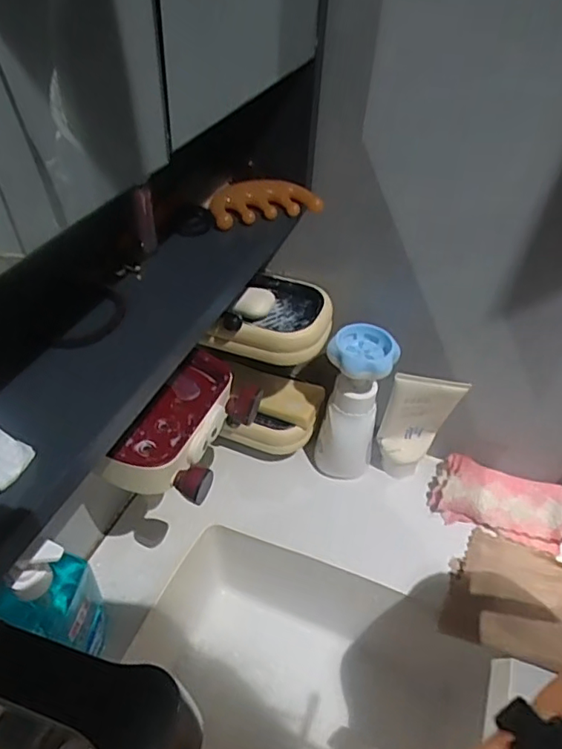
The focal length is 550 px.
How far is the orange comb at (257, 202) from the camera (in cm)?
48.7
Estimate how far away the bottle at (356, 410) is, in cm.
62.5
